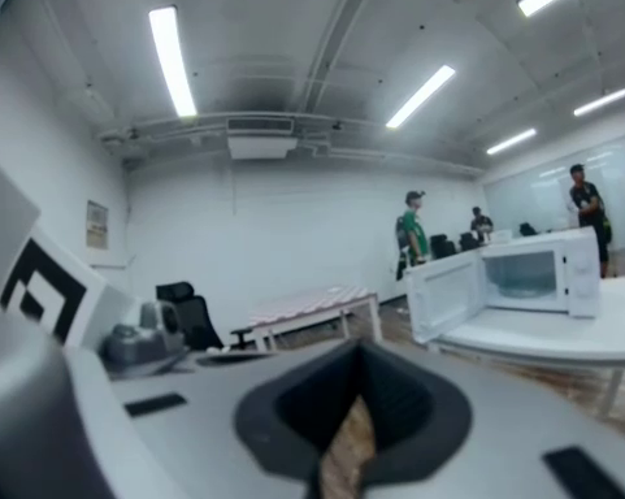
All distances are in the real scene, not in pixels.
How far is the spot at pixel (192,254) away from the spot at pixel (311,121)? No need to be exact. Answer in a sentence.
Measured point to point, the spot at pixel (192,254) and the spot at pixel (311,121) are 9 ft apart.
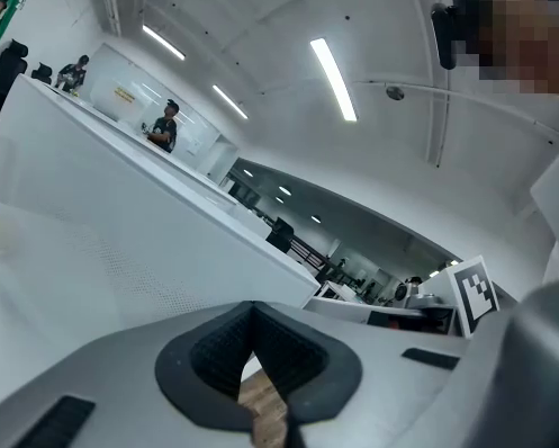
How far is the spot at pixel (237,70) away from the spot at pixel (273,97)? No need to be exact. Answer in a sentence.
Measured point to point, the spot at pixel (237,70) and the spot at pixel (273,97) are 4 ft apart.
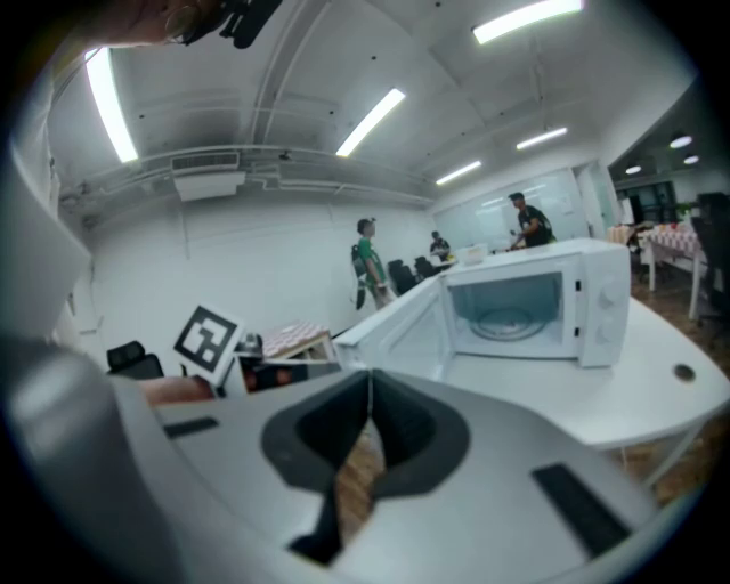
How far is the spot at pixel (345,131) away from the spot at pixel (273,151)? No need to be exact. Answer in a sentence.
Measured point to point, the spot at pixel (345,131) and the spot at pixel (273,151) are 4 ft apart.
